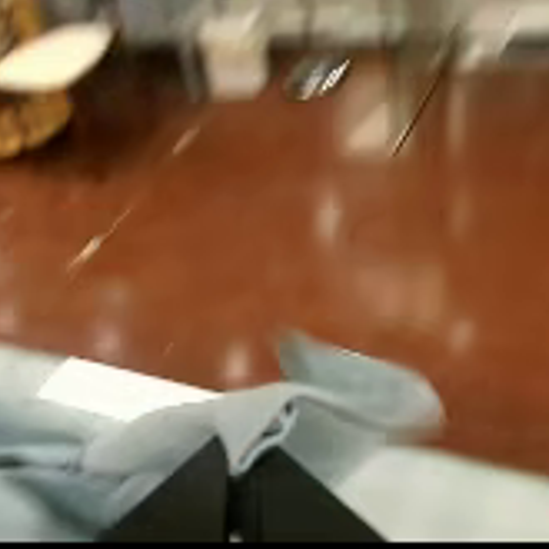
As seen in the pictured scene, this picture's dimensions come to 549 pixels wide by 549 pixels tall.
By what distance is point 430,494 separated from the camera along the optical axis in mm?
773

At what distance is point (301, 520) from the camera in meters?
0.14

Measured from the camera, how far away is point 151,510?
140mm

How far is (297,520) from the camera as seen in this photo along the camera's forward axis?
0.14m

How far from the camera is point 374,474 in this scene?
2.635 ft

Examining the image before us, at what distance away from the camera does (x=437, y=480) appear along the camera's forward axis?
0.78 meters

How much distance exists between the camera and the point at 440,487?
2.552ft

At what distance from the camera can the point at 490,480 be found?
77.4cm

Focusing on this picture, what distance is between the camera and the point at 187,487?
0.15 meters
